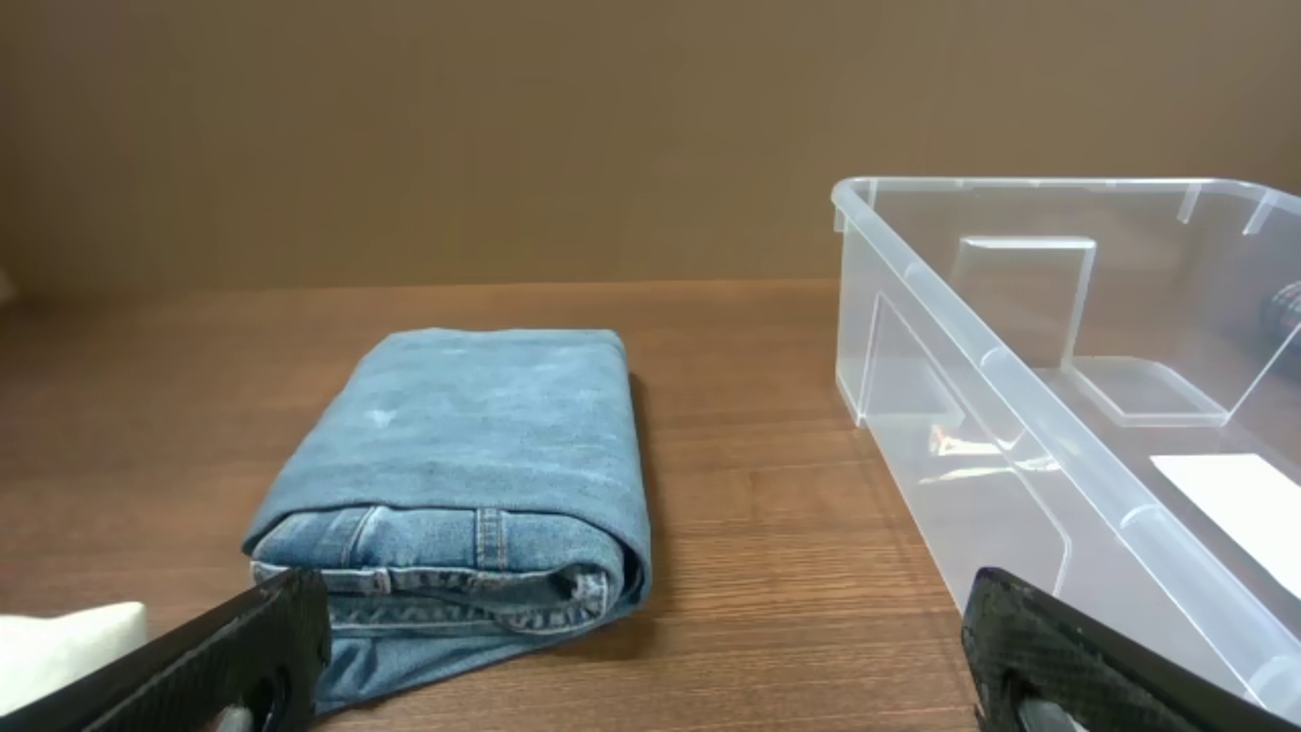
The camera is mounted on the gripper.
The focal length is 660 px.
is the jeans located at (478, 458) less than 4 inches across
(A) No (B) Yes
A
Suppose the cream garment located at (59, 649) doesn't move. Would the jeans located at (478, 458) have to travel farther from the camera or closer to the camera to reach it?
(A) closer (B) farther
A
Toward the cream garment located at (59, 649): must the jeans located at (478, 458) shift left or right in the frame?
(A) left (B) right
A
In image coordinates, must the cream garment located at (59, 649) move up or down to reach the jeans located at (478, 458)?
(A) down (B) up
B
